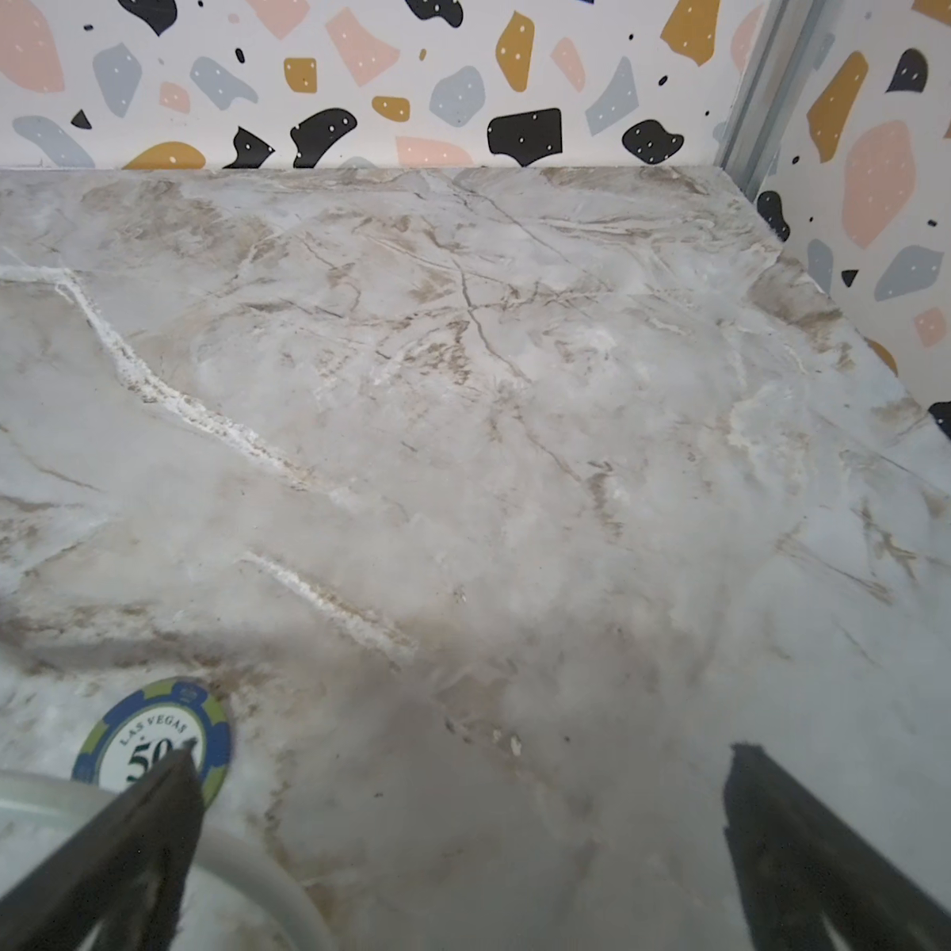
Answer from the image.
lateral correction for the blue poker chip @ column 167, row 715 (centimeters): left: 8.6
TCP to the blue poker chip @ column 167, row 715 along tool axis (centimeters): 4.4
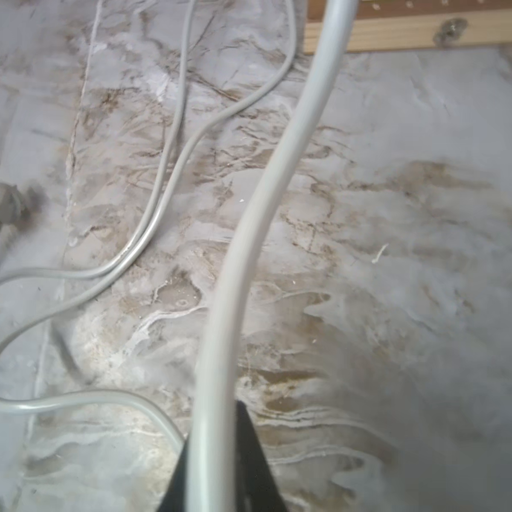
lateral correction for the wooden folding chessboard @ column 394, row 24 (centimeters): right: 14.3
TCP to the wooden folding chessboard @ column 394, row 24 along tool axis (centimeters): 23.4
